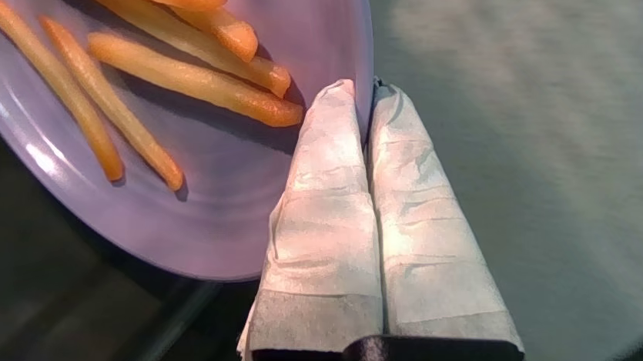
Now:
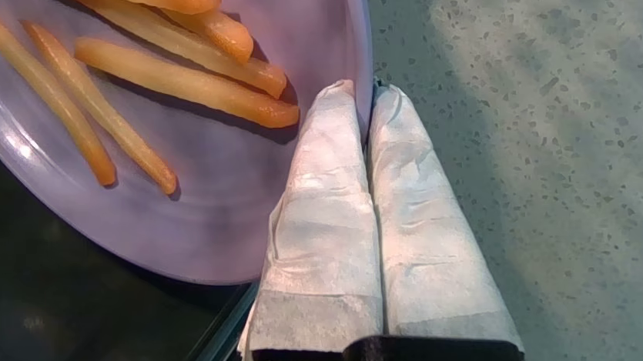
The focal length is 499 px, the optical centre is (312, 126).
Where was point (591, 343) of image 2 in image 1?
[547, 268]
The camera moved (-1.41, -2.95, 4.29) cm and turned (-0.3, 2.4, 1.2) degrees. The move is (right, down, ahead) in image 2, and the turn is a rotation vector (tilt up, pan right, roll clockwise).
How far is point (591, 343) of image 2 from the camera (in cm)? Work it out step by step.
Same point in image 1: (547, 268)
Lens distortion: small
With the camera's turn undone = (547, 268) rotated by (0.3, -2.4, -1.2) degrees = (524, 258)
Shift in y = 258 - 343 = -85 px
Pixels from centre = 258 - 126 = 132 px
Depth = (focal length × move down - pixels from centre × move ahead) / shift = (499 × (-2.95) - 132 × 4.29) / (-85) = (-1472.05 - 566.28) / (-85) = -2038.33 / (-85) = 24.0 cm
